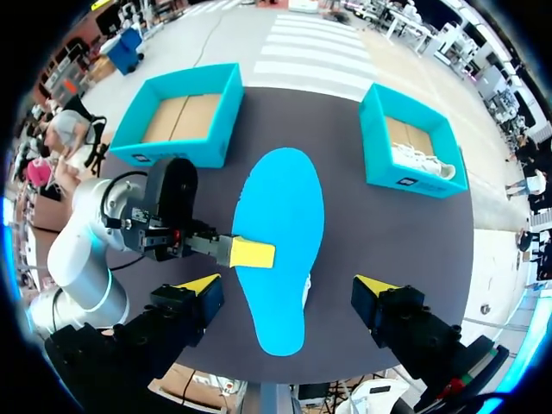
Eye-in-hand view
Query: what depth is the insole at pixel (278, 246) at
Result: The depth is 0.168 metres.
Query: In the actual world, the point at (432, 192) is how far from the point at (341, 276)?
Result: About 0.418 metres.
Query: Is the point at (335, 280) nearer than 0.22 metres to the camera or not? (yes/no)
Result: no
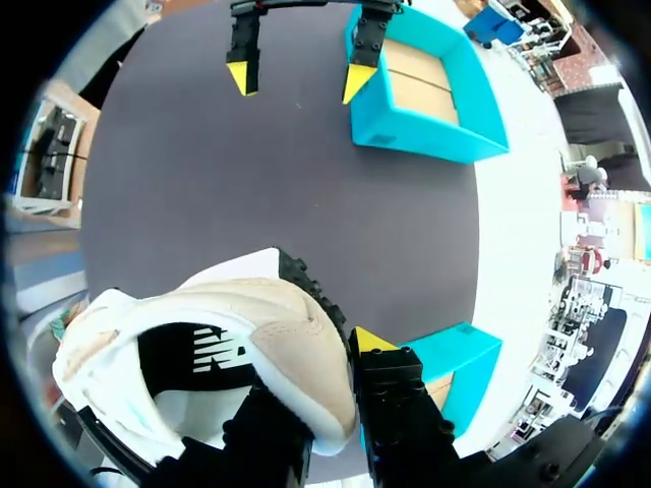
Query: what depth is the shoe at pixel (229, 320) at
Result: The depth is 0.065 metres.
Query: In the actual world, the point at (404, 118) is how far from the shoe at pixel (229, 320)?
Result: About 0.301 metres.
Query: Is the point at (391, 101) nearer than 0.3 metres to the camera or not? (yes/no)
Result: yes
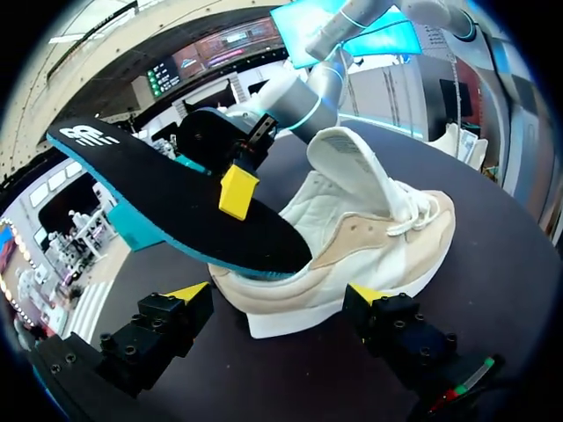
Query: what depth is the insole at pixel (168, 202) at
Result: The depth is 0.097 metres.
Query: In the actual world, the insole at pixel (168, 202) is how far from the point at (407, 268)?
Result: About 0.193 metres.
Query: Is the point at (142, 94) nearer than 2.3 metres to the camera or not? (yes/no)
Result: no
